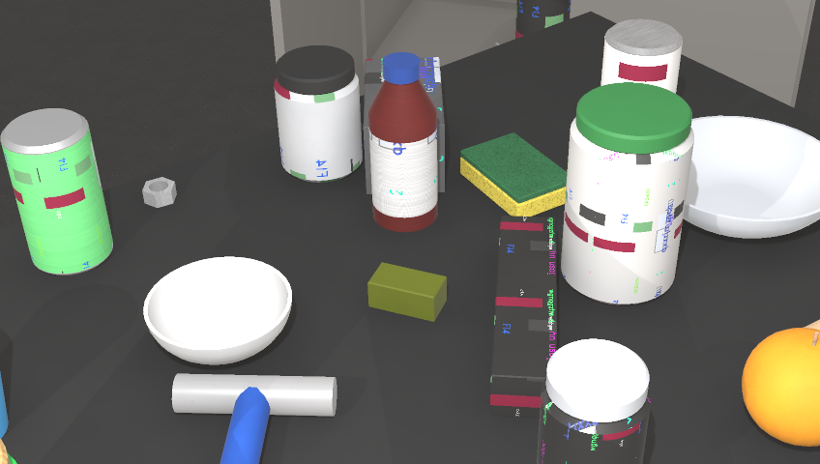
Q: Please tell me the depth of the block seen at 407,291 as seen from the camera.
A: ~87.2cm
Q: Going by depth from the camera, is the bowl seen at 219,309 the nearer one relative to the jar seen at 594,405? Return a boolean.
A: false
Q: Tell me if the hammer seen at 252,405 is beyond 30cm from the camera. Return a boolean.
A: true
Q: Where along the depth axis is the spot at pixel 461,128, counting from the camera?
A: ~111.4cm
